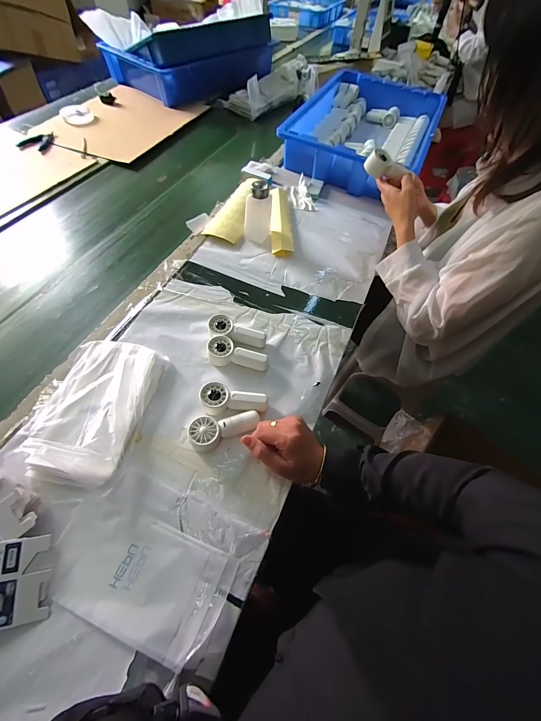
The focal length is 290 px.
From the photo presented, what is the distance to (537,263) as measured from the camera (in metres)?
0.46

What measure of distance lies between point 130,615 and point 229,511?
0.502ft

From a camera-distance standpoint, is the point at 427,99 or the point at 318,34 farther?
the point at 318,34

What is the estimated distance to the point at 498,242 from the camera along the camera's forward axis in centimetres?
47.2

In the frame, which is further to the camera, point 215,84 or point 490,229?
point 215,84

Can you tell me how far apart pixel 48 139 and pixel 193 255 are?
73.7 centimetres

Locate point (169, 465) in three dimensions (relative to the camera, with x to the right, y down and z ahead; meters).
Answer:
(-0.151, 0.157, 0.440)

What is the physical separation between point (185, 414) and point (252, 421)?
0.11 meters

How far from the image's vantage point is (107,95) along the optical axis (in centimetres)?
110.9

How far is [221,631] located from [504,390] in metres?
1.54

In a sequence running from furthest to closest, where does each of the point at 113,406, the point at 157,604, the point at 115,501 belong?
1. the point at 113,406
2. the point at 115,501
3. the point at 157,604

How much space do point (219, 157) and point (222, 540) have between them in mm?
1094

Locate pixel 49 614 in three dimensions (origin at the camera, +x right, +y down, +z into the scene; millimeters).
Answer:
(-257, 296, 344)

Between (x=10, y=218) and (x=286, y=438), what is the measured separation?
897 millimetres

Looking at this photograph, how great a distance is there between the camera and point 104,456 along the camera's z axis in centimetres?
40.9

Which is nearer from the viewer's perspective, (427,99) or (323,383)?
(323,383)

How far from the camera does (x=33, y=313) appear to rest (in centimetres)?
60.7

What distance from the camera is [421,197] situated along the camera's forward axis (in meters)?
0.66

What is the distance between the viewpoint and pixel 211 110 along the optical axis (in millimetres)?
1132

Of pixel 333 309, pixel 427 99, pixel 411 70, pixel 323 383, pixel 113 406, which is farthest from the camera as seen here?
pixel 411 70

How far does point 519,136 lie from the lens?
41.9cm

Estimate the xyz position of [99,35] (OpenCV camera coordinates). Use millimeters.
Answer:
(-605, -1154, 1045)

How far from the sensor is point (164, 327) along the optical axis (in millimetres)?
574
